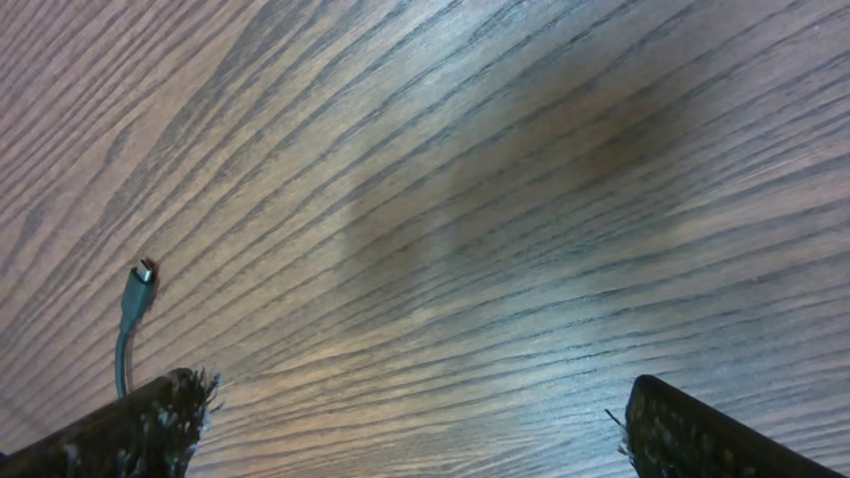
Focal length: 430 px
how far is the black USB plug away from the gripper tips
17.2 centimeters
